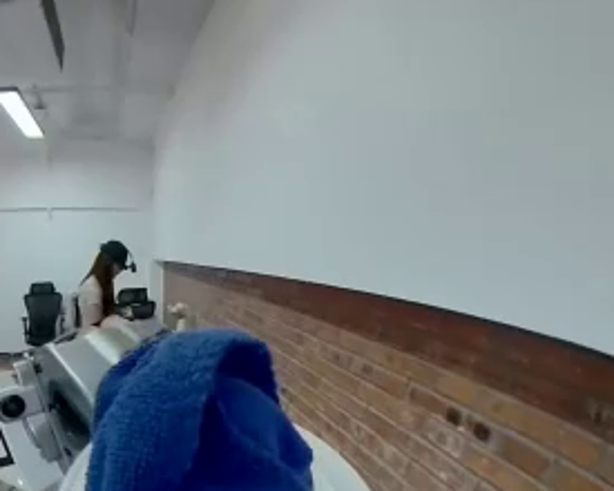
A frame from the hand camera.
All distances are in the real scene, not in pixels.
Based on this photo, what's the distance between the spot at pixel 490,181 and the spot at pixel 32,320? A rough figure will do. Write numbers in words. Four hundred fifty-eight centimetres.
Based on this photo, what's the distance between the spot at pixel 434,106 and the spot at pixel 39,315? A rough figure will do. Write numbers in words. Four hundred forty-nine centimetres.
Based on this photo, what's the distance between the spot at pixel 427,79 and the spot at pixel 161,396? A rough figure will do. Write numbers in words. Seventy-three centimetres.
